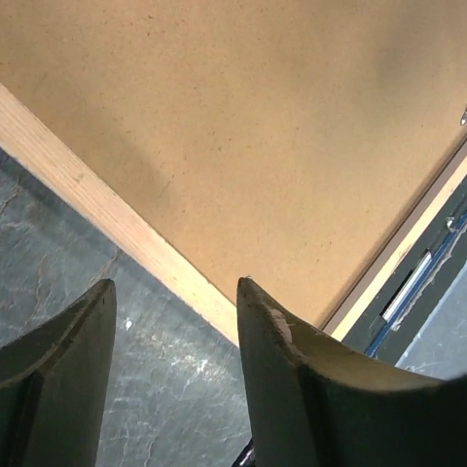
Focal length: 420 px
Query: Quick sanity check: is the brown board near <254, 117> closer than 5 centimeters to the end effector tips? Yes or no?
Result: no
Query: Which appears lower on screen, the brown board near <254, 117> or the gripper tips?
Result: the gripper tips
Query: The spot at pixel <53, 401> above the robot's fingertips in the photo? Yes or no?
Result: no
